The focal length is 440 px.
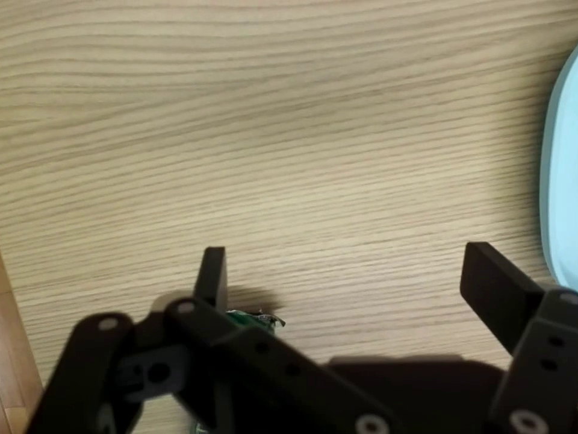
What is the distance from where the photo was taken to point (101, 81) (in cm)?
24.5

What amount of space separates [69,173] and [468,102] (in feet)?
0.77

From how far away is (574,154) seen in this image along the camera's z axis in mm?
266

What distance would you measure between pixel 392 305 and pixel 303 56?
0.16 metres

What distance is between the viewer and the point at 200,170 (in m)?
0.26

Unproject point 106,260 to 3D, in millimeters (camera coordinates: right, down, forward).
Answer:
(-113, 27, 267)

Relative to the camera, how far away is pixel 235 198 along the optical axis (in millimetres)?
264

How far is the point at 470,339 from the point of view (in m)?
0.29

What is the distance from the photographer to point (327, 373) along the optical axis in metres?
0.09

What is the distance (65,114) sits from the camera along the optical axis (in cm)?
24.8

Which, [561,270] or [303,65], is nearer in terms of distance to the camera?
[303,65]

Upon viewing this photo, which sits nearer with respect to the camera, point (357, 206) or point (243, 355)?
point (243, 355)

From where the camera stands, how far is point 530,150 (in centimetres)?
26.6

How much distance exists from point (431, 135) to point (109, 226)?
198 mm

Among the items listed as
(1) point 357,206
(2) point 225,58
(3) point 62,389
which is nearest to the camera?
(3) point 62,389

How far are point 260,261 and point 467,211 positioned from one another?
0.13 metres

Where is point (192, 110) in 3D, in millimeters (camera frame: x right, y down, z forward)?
(-56, -61, 251)

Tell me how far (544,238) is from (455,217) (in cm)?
5.0

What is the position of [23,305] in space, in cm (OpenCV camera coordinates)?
(-16.9, 5.6, 27.1)

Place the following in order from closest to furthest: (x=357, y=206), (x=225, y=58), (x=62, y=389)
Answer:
(x=62, y=389) → (x=225, y=58) → (x=357, y=206)

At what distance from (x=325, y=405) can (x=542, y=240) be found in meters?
0.24

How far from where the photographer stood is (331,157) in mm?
261
